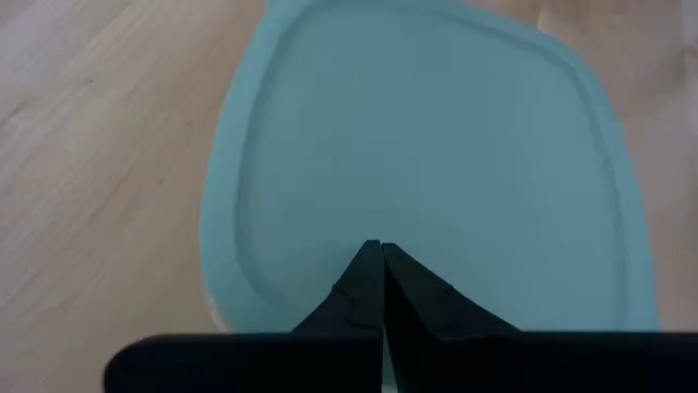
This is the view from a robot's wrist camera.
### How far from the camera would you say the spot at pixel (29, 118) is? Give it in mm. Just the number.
184

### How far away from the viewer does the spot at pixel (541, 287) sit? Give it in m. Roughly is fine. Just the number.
0.19

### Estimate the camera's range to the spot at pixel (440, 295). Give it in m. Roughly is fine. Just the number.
0.07

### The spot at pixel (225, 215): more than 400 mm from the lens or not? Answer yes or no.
No.

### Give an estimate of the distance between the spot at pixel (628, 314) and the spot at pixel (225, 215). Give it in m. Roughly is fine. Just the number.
0.23

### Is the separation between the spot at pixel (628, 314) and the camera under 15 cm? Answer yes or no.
No.

